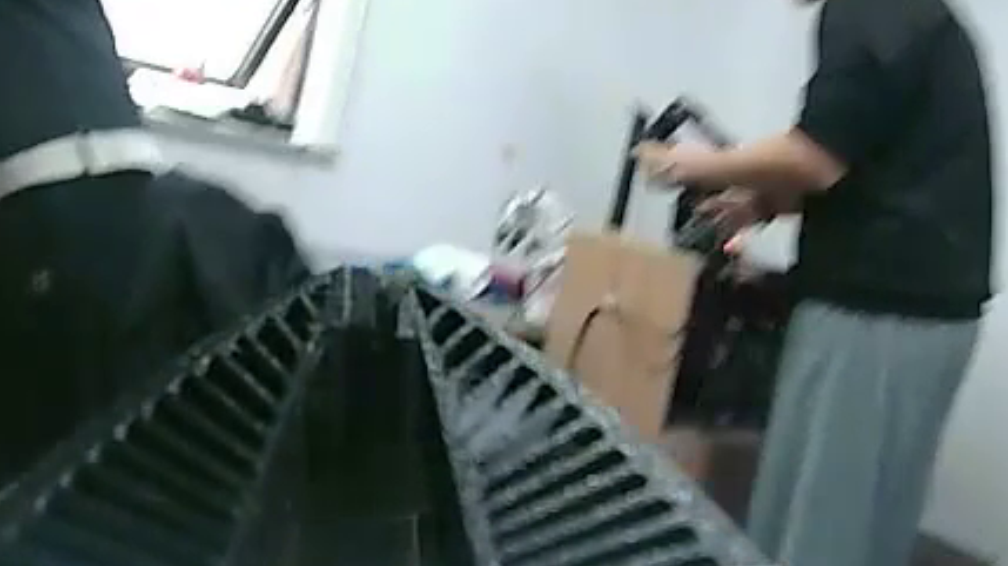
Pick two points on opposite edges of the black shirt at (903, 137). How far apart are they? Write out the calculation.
True span ≈ 31.0 cm
Edges: (806, 135), (987, 140)
Span in the image = √((987 - 806)² + (140 - 135)²) = 181 px
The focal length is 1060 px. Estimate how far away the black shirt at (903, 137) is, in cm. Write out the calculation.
Depth = focal length × true span / span in the image = 1060 × 31.0 / 181 = 181.5 cm
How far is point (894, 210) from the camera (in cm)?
188.4
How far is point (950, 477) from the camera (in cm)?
283.7
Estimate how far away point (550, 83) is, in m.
3.17
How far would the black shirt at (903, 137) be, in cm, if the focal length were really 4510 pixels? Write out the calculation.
Depth = focal length × true span / span in the image = 4510 × 31.0 / 181 = 772.4 cm
